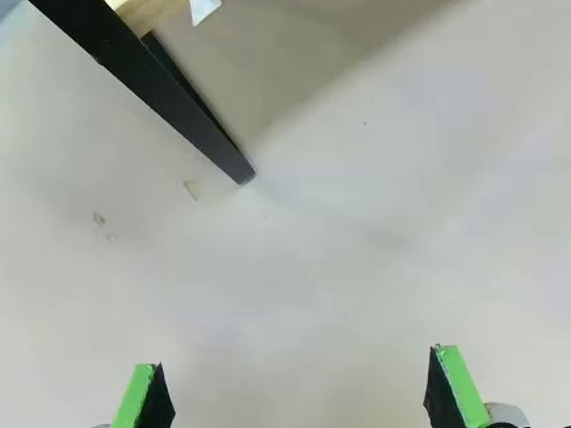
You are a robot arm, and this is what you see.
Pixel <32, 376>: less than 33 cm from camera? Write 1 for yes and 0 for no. 1
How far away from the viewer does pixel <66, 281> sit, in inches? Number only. 10.2
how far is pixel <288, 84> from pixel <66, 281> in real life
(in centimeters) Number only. 17.2
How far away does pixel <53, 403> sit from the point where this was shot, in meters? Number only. 0.250
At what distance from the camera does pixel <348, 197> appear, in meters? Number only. 0.244
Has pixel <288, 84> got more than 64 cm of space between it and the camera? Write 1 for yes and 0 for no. 0
